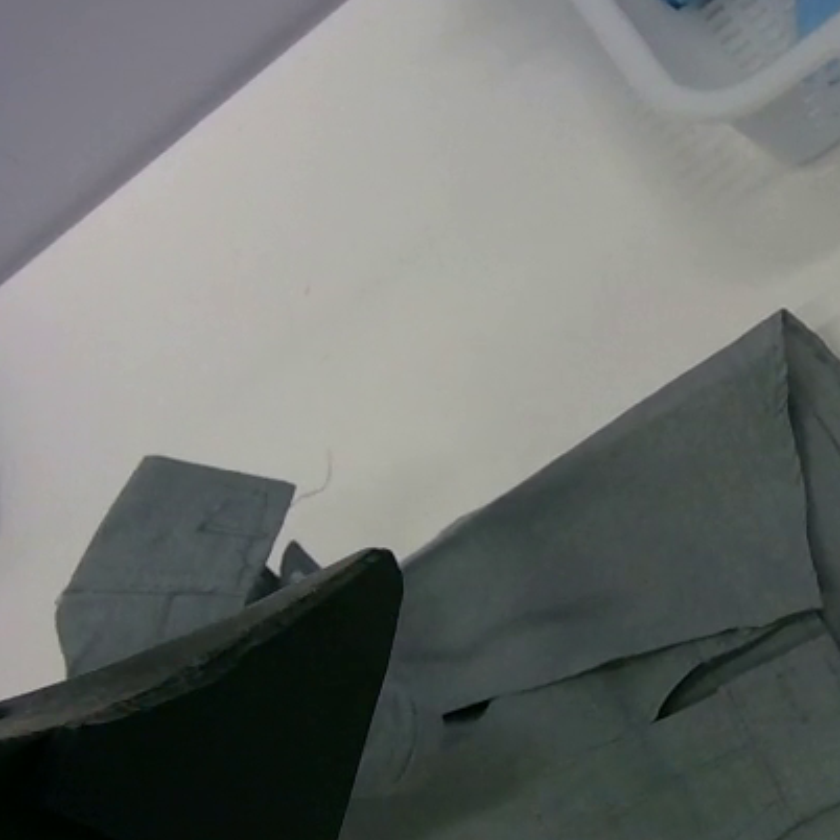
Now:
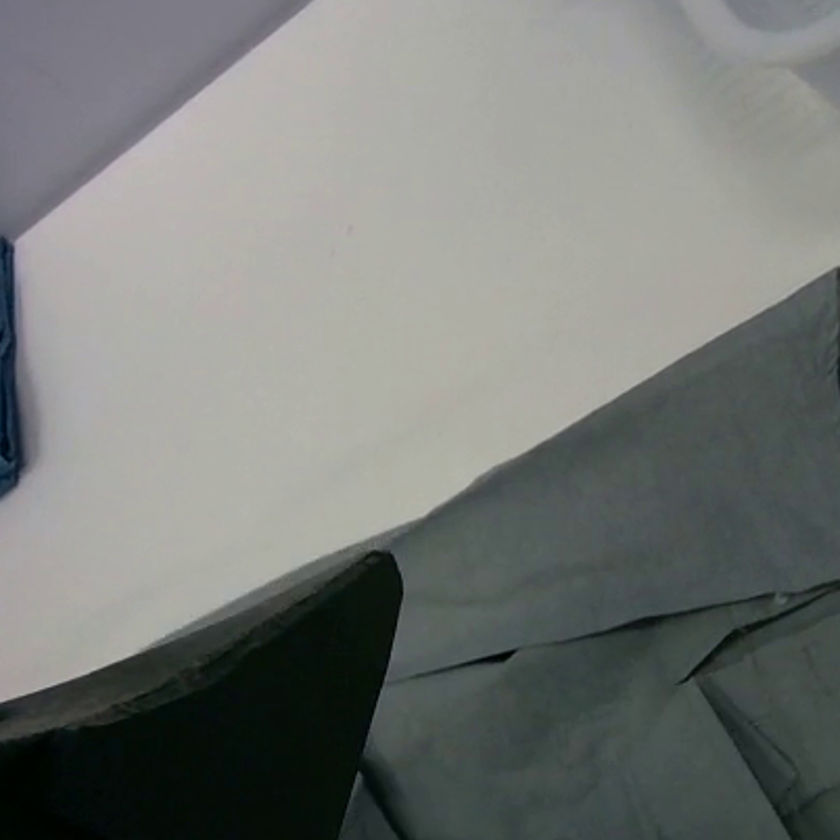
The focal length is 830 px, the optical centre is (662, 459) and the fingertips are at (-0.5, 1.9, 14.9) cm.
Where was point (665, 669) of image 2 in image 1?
[637, 708]
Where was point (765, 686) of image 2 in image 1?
[741, 716]
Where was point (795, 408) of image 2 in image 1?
[750, 447]
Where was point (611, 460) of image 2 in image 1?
[573, 507]
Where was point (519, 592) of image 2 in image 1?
[490, 642]
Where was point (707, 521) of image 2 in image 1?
[671, 561]
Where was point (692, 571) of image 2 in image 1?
[658, 611]
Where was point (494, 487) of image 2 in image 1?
[460, 539]
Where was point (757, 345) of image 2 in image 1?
[710, 387]
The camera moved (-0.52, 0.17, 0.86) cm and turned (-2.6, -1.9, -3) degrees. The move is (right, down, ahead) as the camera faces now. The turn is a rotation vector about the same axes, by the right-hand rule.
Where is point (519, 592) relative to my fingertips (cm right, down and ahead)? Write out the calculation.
Same point in image 1: (490, 642)
Lens distortion: small
Corrected for the turn = (490, 642) rotated by (2.6, 1.9, 3) degrees = (512, 593)
Shift in x = 512 - 519 = -7 px, too small to triangulate
Depth by eye ~ 37.1 cm
Right of the camera = (x - centre x) * depth / focal length = (519 - 662) * 37.1 / 830 = -6.4 cm
Down from the camera = (y - centre y) * depth / focal length = (592 - 459) * 37.1 / 830 = 5.9 cm
Offset = (right, down, depth) - fingertips = (-6.4, 5.9, 37.1) - (-0.5, 1.9, 14.9) = (-5.9, 4.0, 22.2) cm
Between the fingers? no
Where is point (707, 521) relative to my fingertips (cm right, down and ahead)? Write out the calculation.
Same point in image 1: (671, 561)
Lens distortion: small
Corrected for the turn = (671, 561) rotated by (2.6, 1.9, 3) degrees = (694, 524)
Shift in x = 694 - 707 = -13 px
Pixels from centre = 694 - 662 = 32 px
Depth = (focal length * move right - pixels from centre * move ahead) / shift = (830 * (-0.52) - 32 * 0.86) / (-13) = (-431.6 - 27.52) / (-13) = -459.12 / (-13) = 35.3 cm
Right of the camera = (x - centre x) * depth / focal length = (707 - 662) * 35.3 / 830 = 1.9 cm
Down from the camera = (y - centre y) * depth / focal length = (521 - 459) * 35.3 / 830 = 2.6 cm
Offset = (right, down, depth) - fingertips = (1.9, 2.6, 35.3) - (-0.5, 1.9, 14.9) = (2.4, 0.7, 20.4) cm
Between the fingers? no
